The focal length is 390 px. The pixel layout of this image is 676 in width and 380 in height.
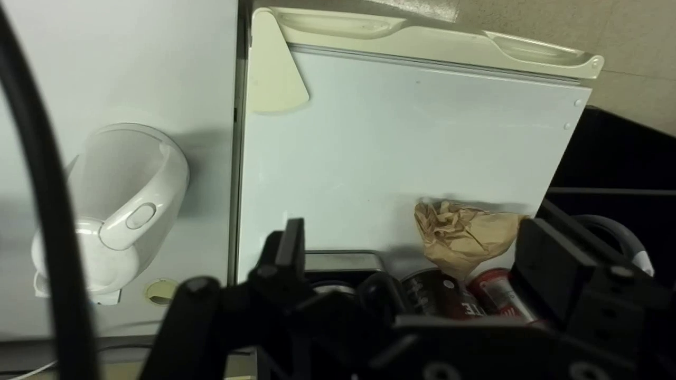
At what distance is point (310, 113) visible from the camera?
1.573 ft

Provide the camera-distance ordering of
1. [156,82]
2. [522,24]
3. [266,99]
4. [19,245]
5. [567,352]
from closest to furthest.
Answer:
[567,352]
[266,99]
[156,82]
[19,245]
[522,24]

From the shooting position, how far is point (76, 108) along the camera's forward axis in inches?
21.25

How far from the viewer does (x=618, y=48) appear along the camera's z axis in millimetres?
1415

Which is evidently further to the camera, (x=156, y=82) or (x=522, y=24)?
(x=522, y=24)

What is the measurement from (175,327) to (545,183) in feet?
2.009

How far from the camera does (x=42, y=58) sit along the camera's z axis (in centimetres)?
50.0

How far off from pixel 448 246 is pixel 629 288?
17.40 inches

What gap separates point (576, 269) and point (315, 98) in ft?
1.267

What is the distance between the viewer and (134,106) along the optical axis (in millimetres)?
551

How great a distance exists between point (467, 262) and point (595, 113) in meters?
1.155

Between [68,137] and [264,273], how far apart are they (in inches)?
23.08

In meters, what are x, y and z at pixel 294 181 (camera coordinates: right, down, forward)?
(-0.058, -0.014, 0.519)

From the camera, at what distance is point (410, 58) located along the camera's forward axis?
47.6cm

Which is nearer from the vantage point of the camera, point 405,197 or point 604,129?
point 405,197

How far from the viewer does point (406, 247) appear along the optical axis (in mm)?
606

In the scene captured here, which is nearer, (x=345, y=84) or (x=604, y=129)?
(x=345, y=84)

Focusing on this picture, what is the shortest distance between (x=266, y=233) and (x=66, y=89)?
0.332 metres

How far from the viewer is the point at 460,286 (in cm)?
61.3

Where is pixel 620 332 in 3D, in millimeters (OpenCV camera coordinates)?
(63, 31, 87)

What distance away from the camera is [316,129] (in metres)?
0.490

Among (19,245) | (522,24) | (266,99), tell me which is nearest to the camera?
(266,99)

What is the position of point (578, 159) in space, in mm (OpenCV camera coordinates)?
(886, -119, 1428)
